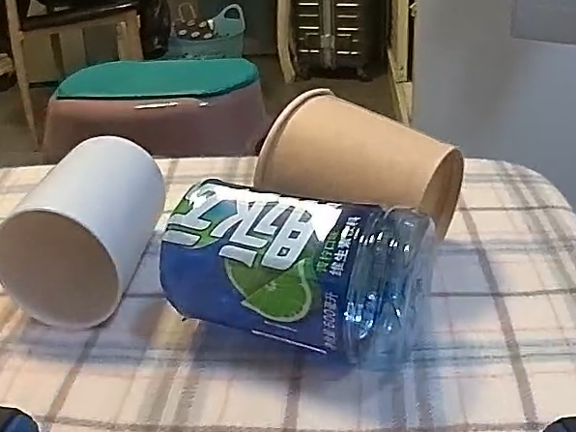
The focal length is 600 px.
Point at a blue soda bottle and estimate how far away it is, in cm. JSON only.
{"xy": [321, 276], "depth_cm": 22.6}
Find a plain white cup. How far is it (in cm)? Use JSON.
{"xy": [69, 250], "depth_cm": 26.6}
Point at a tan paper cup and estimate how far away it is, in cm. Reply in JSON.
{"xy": [327, 150], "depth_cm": 29.3}
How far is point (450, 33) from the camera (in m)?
1.131
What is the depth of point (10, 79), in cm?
252.3
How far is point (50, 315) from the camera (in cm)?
28.7
